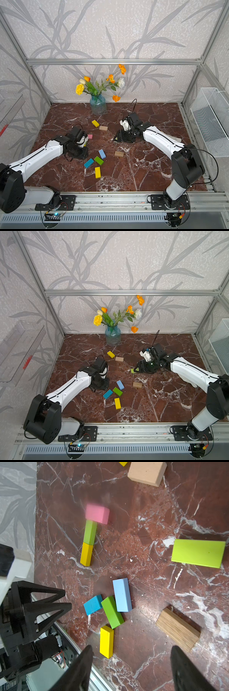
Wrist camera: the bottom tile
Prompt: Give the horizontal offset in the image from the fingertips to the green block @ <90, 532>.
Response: left 96 mm

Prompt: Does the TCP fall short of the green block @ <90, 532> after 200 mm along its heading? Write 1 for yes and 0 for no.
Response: 1

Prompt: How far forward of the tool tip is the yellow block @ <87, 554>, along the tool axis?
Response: roughly 234 mm

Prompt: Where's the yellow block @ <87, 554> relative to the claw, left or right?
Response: left

